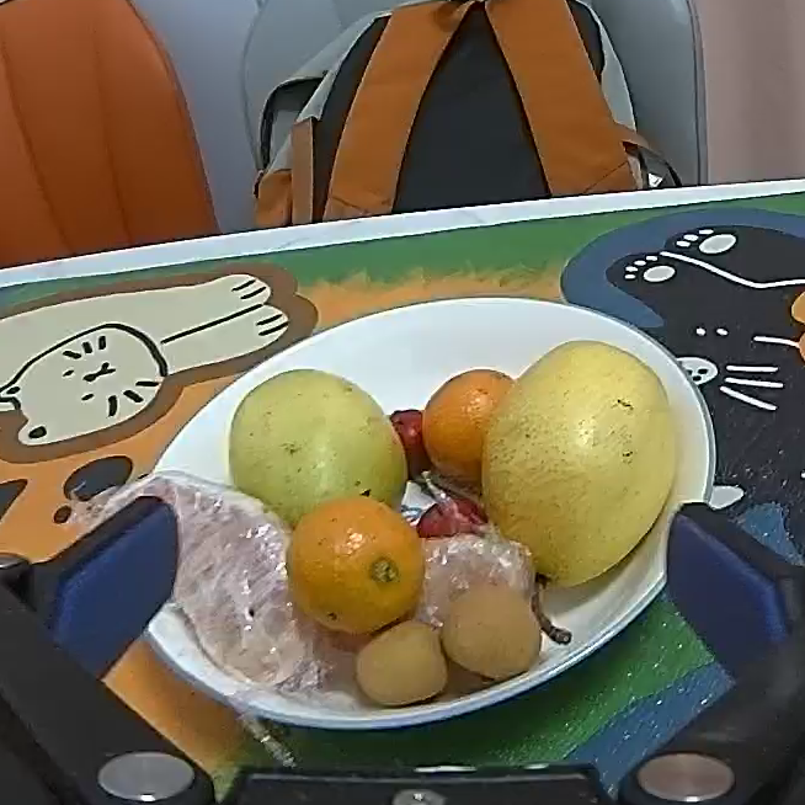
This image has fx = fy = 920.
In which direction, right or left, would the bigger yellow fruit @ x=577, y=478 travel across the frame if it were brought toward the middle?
Left.
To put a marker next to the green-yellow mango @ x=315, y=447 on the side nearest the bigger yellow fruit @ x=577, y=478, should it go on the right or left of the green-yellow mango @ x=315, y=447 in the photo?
Right.
